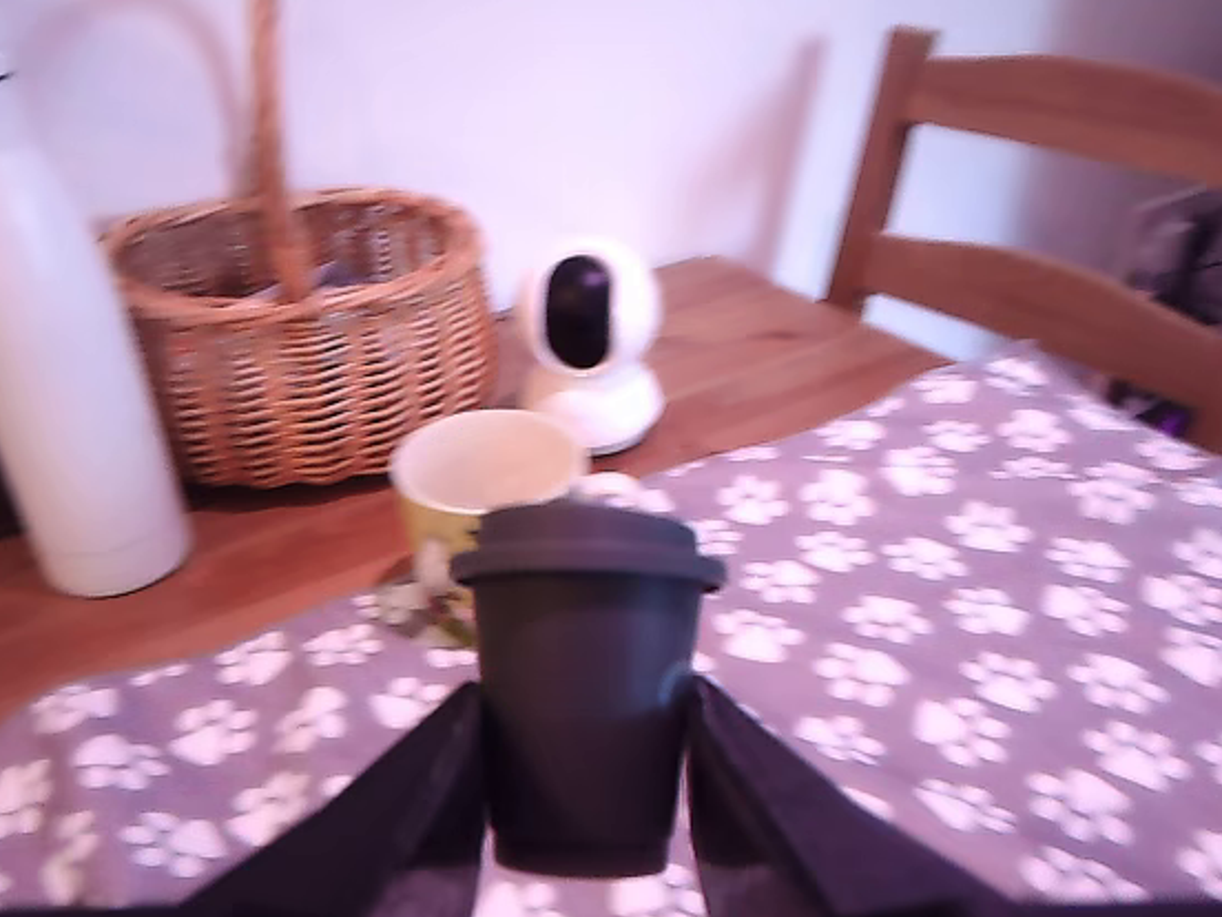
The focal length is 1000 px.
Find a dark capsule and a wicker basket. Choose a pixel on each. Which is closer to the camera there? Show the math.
Dark capsule: at (583, 683), depth ≈ 11.3 cm
Wicker basket: at (302, 326), depth ≈ 48.9 cm
Compare the depths: 11.3 < 48.9
Answer: dark capsule
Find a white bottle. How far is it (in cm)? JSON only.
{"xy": [36, 326], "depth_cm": 39.4}
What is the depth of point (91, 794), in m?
0.353
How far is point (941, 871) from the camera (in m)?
0.083
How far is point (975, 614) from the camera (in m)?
0.444
